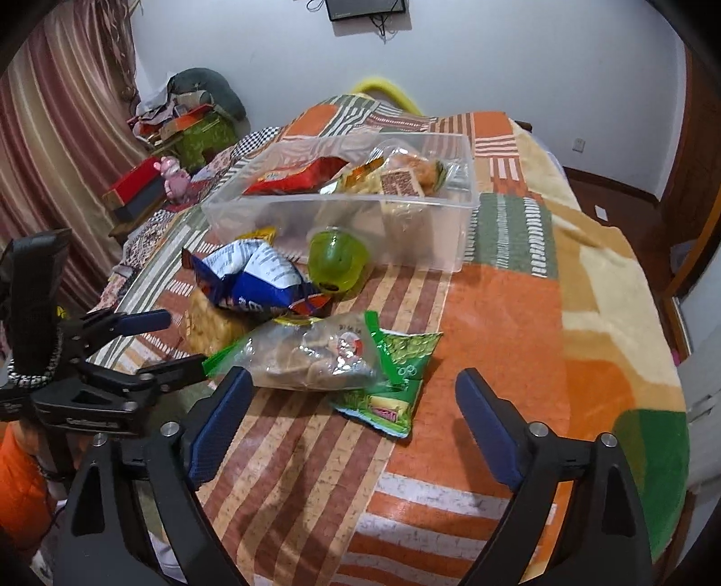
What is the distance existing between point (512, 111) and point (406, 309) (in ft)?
5.407

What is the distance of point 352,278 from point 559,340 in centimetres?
17.1

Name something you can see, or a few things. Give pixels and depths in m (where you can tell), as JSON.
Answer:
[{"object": "snacks", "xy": [414, 376], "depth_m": 0.150}, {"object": "red packet", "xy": [302, 178], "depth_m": 0.255}, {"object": "green jelly cup", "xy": [335, 261], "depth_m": 0.214}, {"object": "blue chip bag", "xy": [256, 280], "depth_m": 0.155}, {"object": "green packet", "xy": [392, 392], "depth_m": 0.142}, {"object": "clear plastic bin", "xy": [432, 225]}]

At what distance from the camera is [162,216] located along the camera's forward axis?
0.827 metres

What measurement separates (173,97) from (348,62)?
1.169 metres

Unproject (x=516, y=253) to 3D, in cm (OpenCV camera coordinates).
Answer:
(15.1, -4.2, 22.3)

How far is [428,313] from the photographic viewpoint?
0.678ft

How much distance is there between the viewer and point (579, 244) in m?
0.216

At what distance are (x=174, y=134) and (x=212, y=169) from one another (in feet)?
1.746

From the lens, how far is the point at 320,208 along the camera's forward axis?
21.2cm

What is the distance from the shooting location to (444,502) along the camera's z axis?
0.105 m

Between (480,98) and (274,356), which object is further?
(480,98)

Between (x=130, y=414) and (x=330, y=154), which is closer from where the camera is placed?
(x=130, y=414)

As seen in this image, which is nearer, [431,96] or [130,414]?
[130,414]

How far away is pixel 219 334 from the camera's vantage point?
17.2 centimetres

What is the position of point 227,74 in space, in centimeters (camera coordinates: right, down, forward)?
(-81.2, -145.3, 122.4)

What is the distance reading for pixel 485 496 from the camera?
0.334 ft

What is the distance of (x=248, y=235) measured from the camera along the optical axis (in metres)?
0.251
